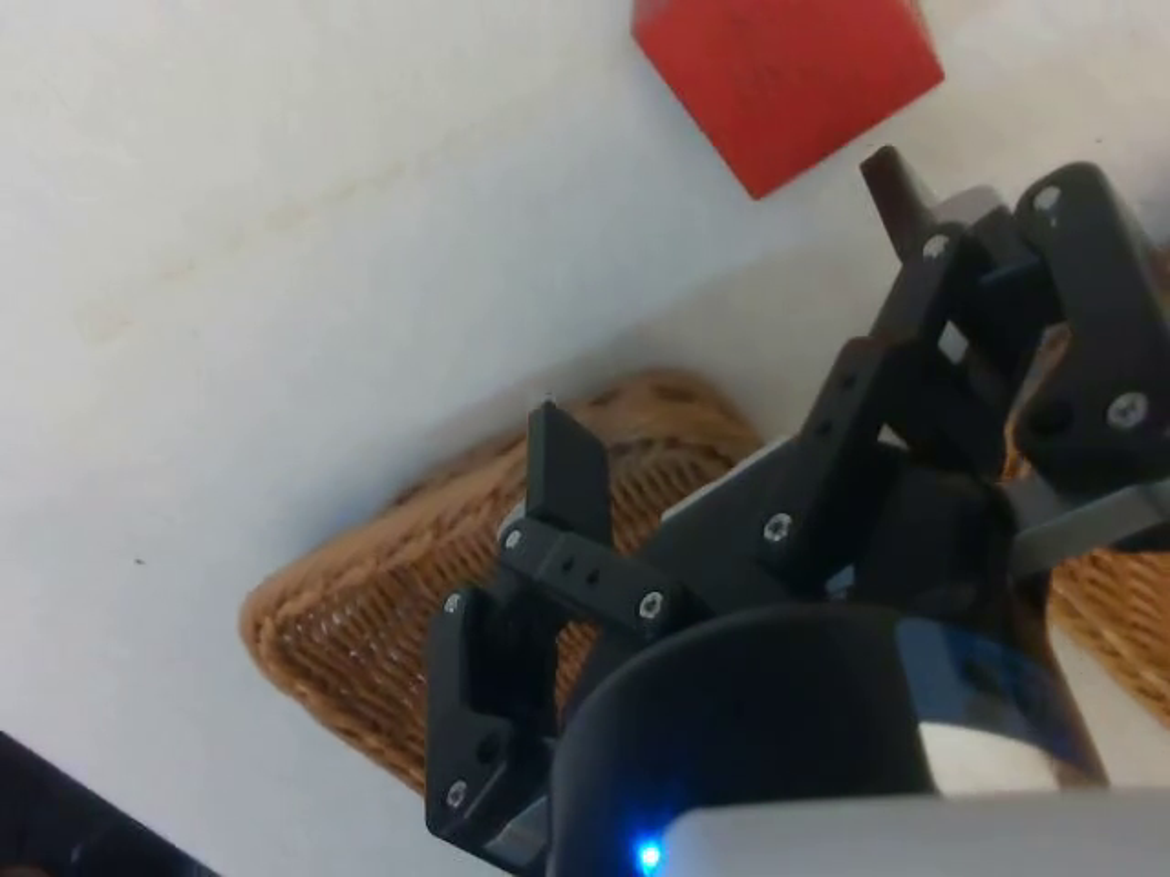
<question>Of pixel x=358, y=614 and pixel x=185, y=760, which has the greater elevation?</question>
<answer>pixel x=358, y=614</answer>
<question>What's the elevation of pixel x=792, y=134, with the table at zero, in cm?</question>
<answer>5.2 centimeters</answer>
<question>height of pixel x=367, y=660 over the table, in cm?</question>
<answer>4.3 centimeters</answer>
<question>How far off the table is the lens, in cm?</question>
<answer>28.6 centimeters</answer>
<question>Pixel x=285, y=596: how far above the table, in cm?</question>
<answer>6.3 centimeters</answer>
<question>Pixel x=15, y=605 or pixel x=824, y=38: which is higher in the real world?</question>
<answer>pixel x=824, y=38</answer>
